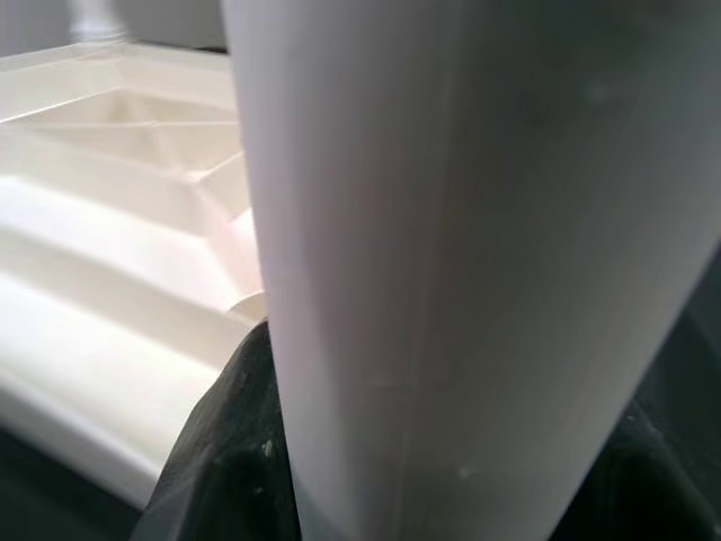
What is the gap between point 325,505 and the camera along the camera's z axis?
2.42 inches

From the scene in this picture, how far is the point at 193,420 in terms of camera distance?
62mm

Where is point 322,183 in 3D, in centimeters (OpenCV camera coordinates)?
(-0.4, -0.9, 4.9)

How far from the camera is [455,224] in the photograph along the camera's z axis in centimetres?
4.6

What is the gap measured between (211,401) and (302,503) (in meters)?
0.019

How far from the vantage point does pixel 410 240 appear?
0.048 m

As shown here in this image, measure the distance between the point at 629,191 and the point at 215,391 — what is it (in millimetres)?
57

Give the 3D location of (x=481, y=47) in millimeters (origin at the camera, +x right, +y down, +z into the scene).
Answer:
(11, -19, 39)

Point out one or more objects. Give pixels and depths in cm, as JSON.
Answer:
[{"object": "leg", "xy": [473, 249], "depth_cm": 4.7}]

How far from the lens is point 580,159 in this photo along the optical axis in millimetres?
43

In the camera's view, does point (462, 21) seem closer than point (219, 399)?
Yes

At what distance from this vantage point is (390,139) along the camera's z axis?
44 mm

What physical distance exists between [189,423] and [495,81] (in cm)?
5.6

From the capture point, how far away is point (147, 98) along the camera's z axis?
1.065 ft

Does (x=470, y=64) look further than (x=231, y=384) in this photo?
No

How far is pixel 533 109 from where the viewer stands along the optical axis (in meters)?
0.041
